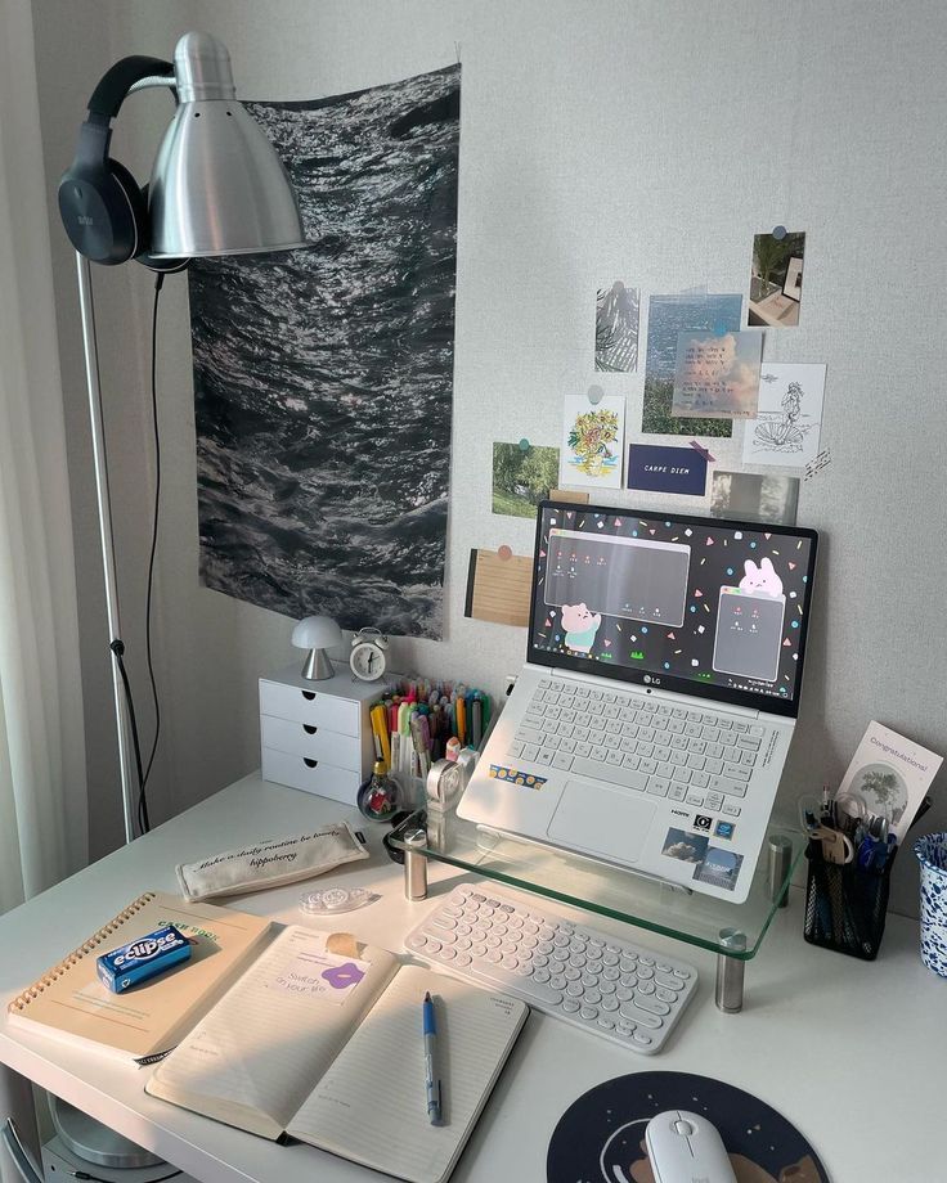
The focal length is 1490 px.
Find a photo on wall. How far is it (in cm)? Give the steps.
Location: (336, 370)
Endpoints: (309, 614), (371, 89)
Apparent span = √((371 - 309)² + (614 - 89)²) = 529 px
True span ≈ 63.3 cm
Depth = focal length · true span / apparent span = 1490 · 63.3 / 529 = 178.3 cm
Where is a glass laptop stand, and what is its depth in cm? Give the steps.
Location: (613, 886)
Endpoints: (385, 840), (771, 921)
Apparent span = √((771 - 385)² + (921 - 840)²) = 394 px
True span ≈ 38.5 cm
Depth = focal length · true span / apparent span = 1490 · 38.5 / 394 = 145.6 cm
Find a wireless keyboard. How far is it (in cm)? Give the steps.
Location: (559, 967)
Endpoints: (427, 918), (682, 1011)
Apparent span = √((682 - 427)² + (1011 - 918)²) = 271 px
True span ≈ 25.9 cm
Depth = focal length · true span / apparent span = 1490 · 25.9 / 271 = 142.4 cm
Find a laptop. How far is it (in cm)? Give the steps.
Location: (651, 695)
Endpoints: (609, 860), (698, 517)
Apparent span = √((698 - 609)² + (860 - 517)²) = 354 px
True span ≈ 36.9 cm
Depth = focal length · true span / apparent span = 1490 · 36.9 / 354 = 155.3 cm
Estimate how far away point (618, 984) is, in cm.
140.2
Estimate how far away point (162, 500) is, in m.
1.982
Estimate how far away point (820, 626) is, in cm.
153.6
